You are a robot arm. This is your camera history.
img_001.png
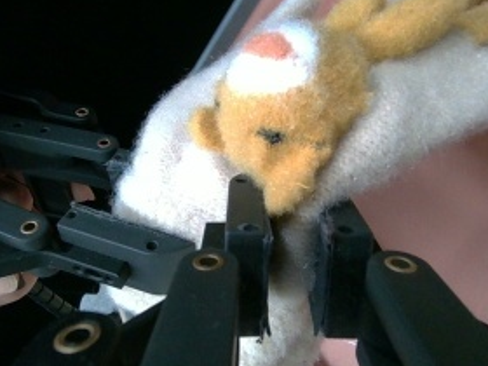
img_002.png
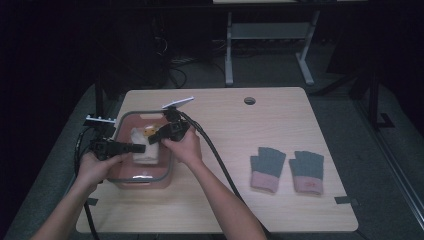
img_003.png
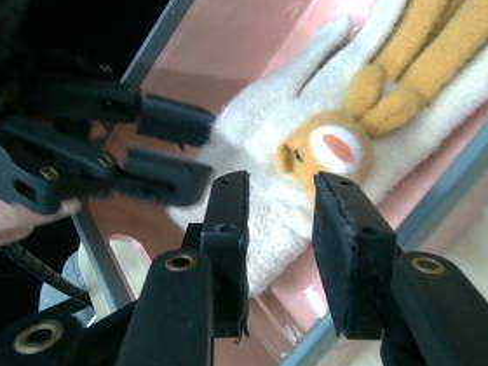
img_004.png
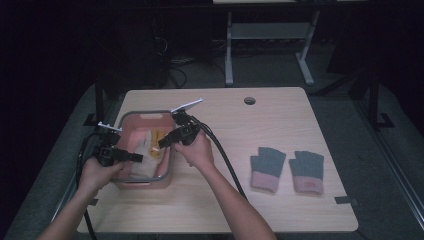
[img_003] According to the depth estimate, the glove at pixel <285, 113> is 0.200 metres from the camera.
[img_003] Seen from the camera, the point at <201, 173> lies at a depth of 0.168 metres.
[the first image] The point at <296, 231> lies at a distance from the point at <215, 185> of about 0.027 metres.
